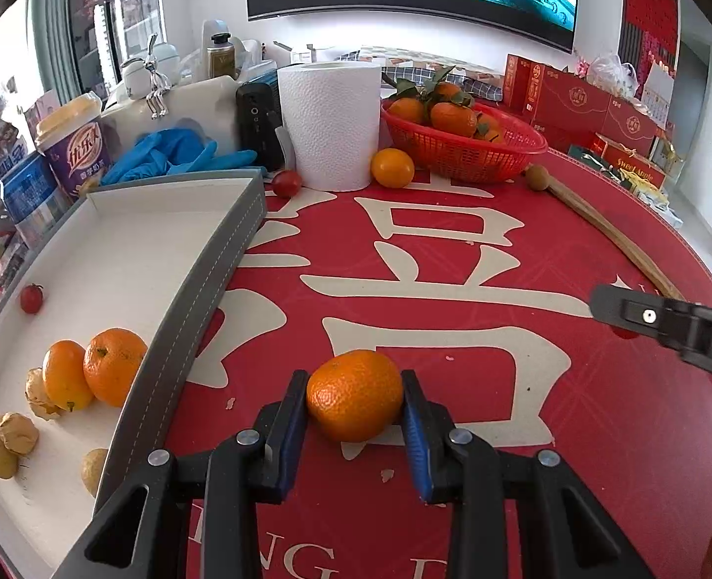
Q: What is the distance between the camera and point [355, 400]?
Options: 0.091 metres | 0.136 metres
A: 0.091 metres
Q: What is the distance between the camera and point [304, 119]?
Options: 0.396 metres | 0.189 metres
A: 0.189 metres
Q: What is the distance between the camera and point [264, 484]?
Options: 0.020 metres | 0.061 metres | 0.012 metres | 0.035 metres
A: 0.061 metres
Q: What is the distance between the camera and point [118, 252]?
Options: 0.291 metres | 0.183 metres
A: 0.183 metres
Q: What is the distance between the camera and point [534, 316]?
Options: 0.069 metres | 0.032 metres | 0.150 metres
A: 0.150 metres
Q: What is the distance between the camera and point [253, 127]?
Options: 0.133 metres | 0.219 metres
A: 0.219 metres
